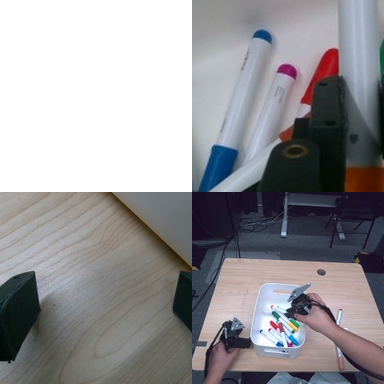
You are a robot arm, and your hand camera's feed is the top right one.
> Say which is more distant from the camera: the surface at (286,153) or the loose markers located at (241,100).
loose markers located at (241,100)
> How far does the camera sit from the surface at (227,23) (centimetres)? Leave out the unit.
21.5
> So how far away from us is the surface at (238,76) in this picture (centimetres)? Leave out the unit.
22.4
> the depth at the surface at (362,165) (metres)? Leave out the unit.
0.088
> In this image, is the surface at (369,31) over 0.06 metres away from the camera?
Yes.
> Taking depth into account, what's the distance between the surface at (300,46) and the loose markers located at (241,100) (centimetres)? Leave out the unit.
6.0
